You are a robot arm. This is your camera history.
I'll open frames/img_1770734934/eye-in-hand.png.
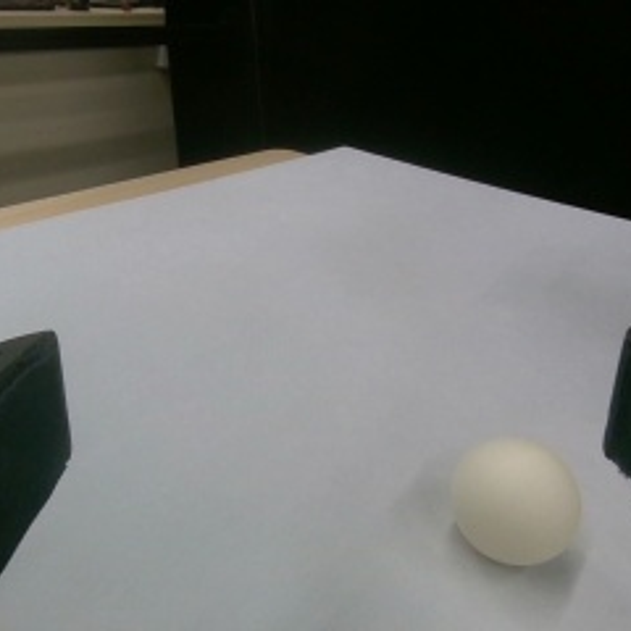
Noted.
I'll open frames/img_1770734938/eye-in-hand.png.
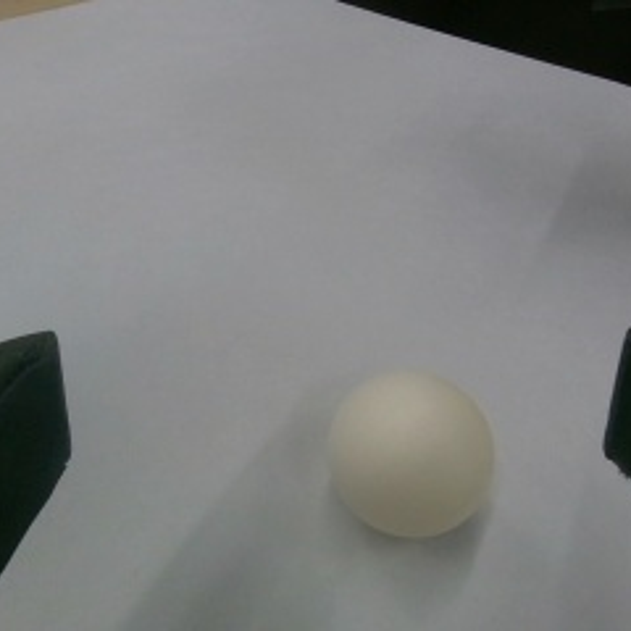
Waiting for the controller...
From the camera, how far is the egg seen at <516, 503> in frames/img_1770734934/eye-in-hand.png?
About 7 inches.
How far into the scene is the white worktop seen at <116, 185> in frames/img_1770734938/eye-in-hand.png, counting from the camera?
Roughly 10 inches from the viewpoint.
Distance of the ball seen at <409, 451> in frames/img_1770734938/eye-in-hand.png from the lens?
About 5 inches from the camera.
